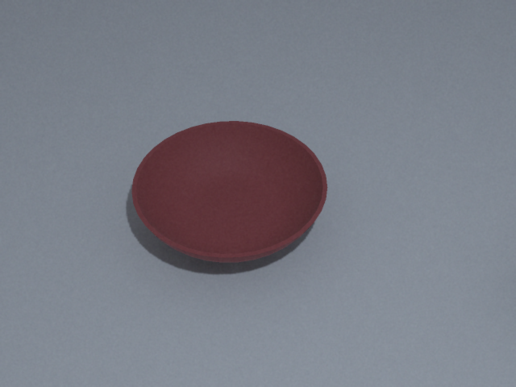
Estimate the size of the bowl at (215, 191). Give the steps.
Actual size ≈ 12.7 cm
Edge pixels: (131, 191), (326, 191)
Size in the image = 326 − 131 = 195 px
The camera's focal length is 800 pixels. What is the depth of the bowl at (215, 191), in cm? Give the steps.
Depth = focal length × actual size / size in the image = 800 × 12.7 / 195 = 52.1 cm
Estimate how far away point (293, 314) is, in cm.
49.1
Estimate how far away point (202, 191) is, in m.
0.562
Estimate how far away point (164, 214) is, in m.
0.538
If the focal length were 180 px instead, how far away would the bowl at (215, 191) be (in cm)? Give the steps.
Depth = focal length × actual size / size in the image = 180 × 12.7 / 195 = 11.7 cm
